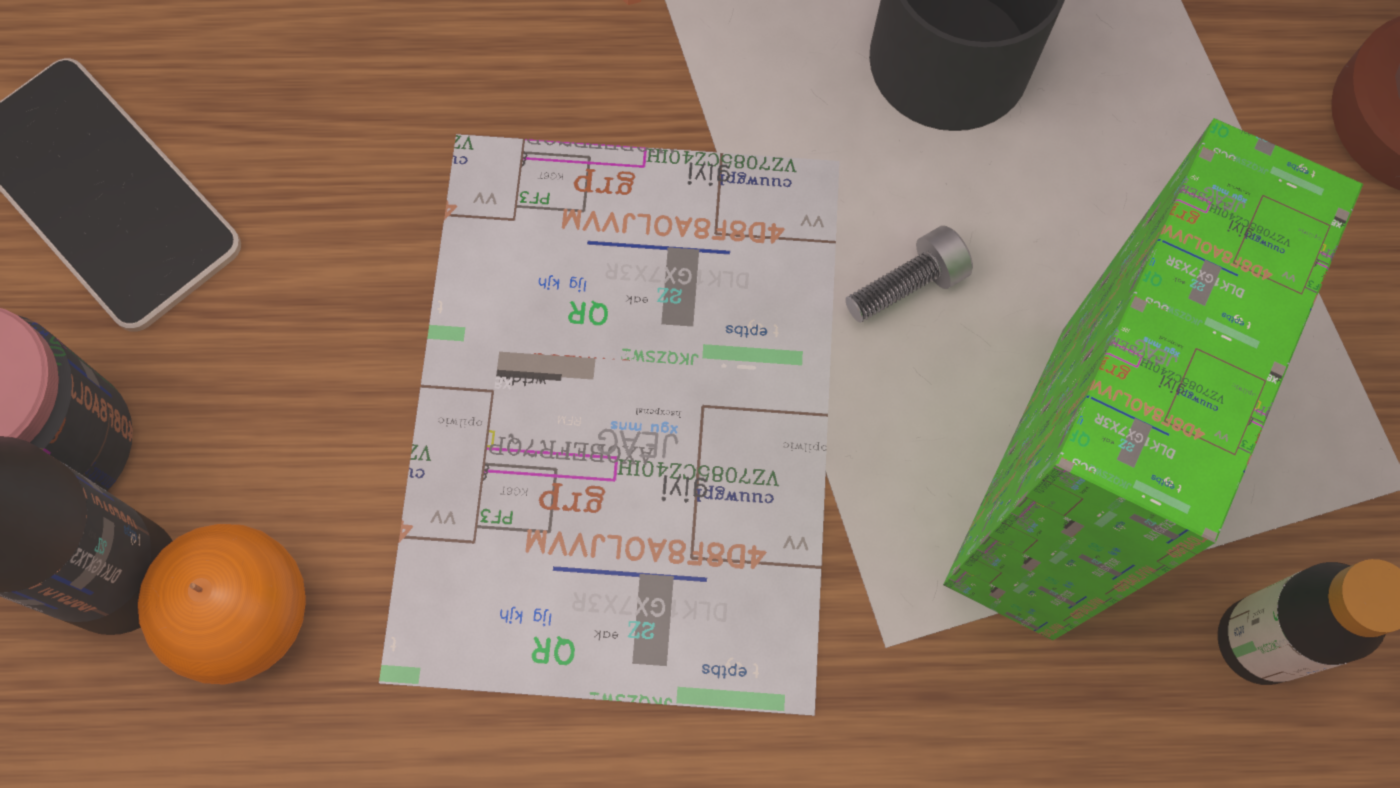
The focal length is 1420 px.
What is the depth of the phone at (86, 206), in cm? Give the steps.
Real span ≈ 7.6 cm
Edges: (46, 242), (155, 146)
Apparent span = √((155 - 46)² + (242 - 146)²) = 145 px
Distance = focal length × real span / apparent span = 1420 × 7.6 / 145 = 74.4 cm
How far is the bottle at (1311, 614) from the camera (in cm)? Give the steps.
Real span ≈ 4.3 cm
Edges: (1298, 573), (1328, 668)
Apparent span = √((1328 - 1298)² + (668 - 573)²) = 100 px
Distance = focal length × real span / apparent span = 1420 × 4.3 / 100 = 61.1 cm
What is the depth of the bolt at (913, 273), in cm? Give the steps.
Real span ≈ 6.9 cm
Edges: (849, 311), (965, 244)
Apparent span = √((965 - 849)² + (311 - 244)²) = 134 px
Distance = focal length × real span / apparent span = 1420 × 6.9 / 134 = 73.1 cm
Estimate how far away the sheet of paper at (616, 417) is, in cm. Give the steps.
Real span ≈ 29.6 cm
Edges: (596, 698), (636, 147)
Apparent span = √((636 - 596)² + (698 - 147)²) = 552 px
Distance = focal length × real span / apparent span = 1420 × 29.6 / 552 = 76.1 cm
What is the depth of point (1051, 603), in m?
0.638
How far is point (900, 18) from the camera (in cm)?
71.7
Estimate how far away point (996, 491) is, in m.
0.661
